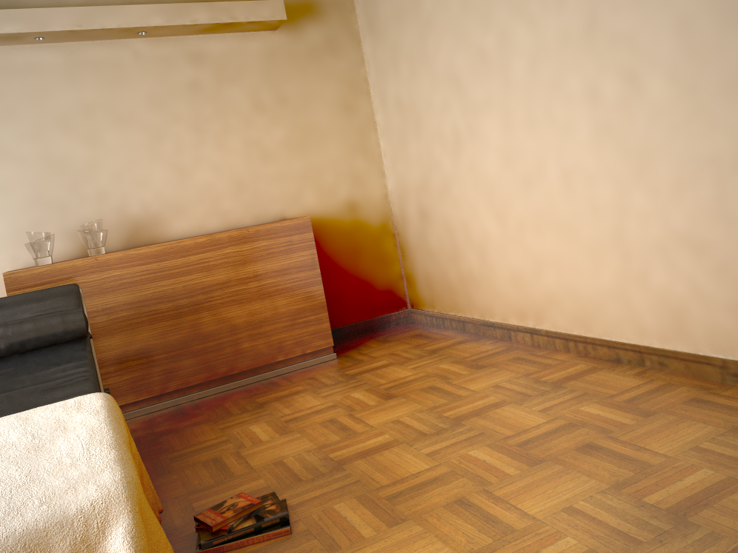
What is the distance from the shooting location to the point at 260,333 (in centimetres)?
388

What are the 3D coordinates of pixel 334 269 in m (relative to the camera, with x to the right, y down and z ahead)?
(-0.24, -0.05, 4.54)

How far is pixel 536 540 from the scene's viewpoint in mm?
1757

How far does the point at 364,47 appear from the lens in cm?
455

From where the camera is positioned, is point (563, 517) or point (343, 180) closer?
point (563, 517)

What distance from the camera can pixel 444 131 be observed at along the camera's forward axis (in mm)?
3889

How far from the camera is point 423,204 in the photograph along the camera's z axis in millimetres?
4299

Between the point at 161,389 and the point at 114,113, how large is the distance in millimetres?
1670

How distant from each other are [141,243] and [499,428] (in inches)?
98.6

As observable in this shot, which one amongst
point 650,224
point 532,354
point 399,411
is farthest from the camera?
point 532,354

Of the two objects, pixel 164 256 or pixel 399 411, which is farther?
pixel 164 256

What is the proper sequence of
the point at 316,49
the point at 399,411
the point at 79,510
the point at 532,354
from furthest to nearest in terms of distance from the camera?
the point at 316,49 > the point at 532,354 > the point at 399,411 > the point at 79,510

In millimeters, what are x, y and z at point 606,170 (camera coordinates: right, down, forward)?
(1040, -464, 2839)

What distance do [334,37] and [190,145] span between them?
4.24 ft

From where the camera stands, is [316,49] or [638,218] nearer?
[638,218]

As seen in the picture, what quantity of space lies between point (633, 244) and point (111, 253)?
8.56 ft

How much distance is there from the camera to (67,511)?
1569 mm

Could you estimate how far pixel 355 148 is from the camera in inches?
180

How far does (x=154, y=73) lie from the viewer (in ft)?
13.0

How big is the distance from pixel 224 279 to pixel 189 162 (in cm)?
86

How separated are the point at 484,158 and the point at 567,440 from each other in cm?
176

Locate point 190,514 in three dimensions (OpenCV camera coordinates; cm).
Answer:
(-60, 80, 229)

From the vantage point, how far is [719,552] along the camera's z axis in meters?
1.57
